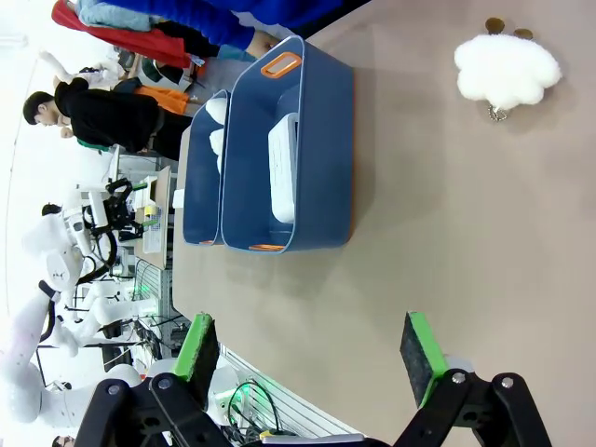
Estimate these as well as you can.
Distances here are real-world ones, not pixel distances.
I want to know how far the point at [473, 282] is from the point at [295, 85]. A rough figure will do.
41 centimetres
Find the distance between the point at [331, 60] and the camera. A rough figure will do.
39 centimetres
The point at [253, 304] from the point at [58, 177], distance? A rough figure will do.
494 centimetres
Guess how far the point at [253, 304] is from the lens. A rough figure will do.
62 centimetres
